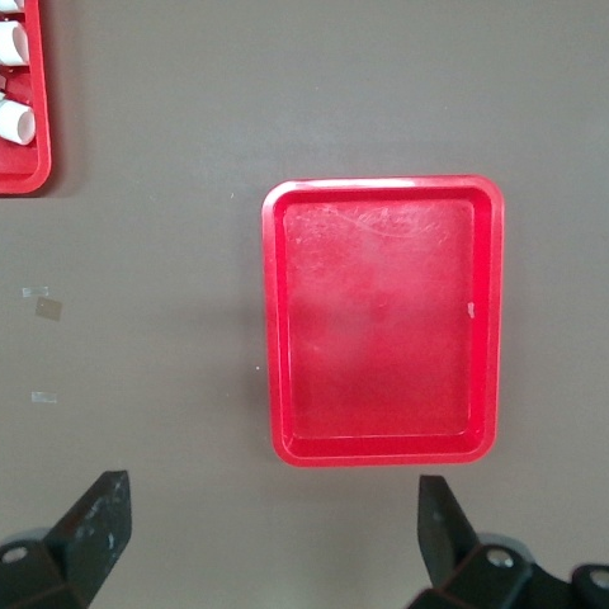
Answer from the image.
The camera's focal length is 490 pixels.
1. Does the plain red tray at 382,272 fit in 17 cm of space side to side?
no
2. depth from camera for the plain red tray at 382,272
57.1 cm
